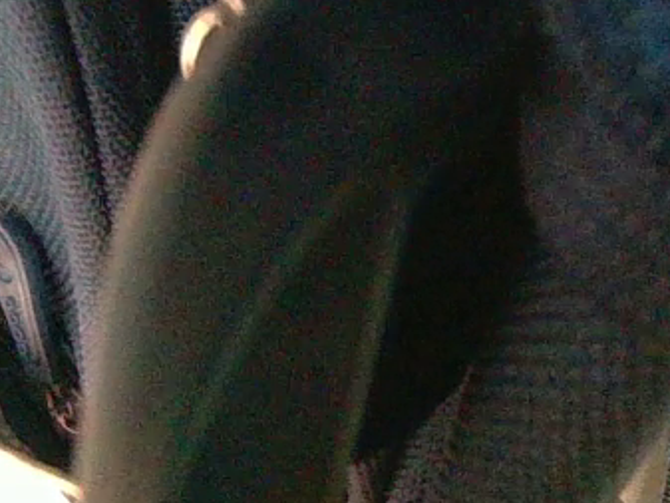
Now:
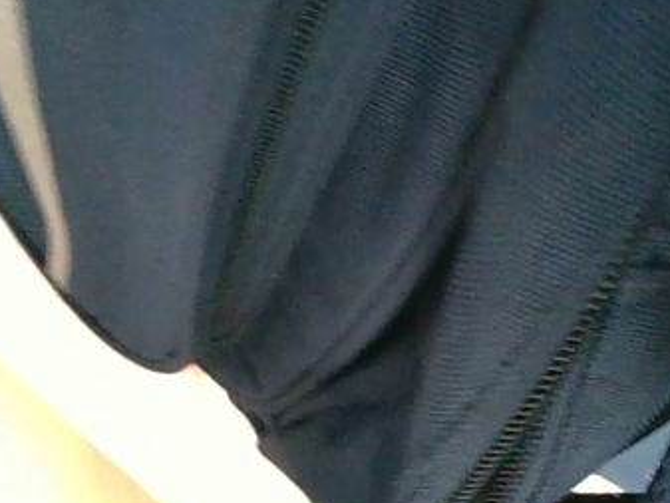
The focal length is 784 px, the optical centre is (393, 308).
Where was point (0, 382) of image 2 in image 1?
hidden
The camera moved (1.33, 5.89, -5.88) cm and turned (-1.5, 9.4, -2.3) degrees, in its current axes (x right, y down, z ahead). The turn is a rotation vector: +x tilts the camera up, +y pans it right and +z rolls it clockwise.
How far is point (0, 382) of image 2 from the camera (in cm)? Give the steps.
Same point in image 1: hidden, so can't triangulate
Depth ≈ 79.1 cm
